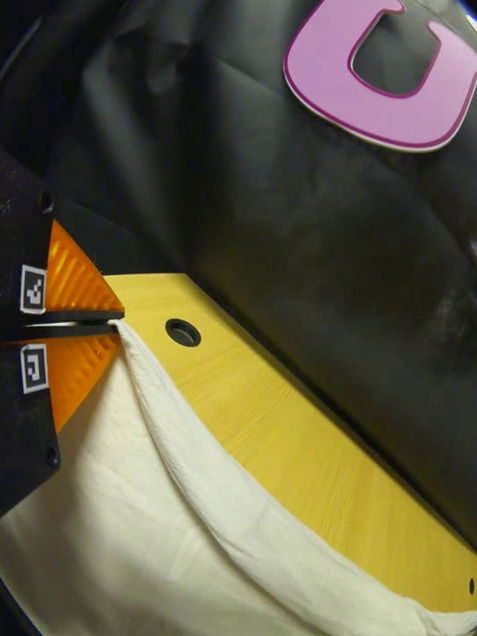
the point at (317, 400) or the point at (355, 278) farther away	the point at (317, 400)
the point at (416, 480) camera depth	0.32 m
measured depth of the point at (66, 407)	0.08 m
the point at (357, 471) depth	0.32 m
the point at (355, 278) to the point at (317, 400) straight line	0.19 m
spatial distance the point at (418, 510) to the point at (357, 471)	0.19 m
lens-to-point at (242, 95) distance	0.29 m
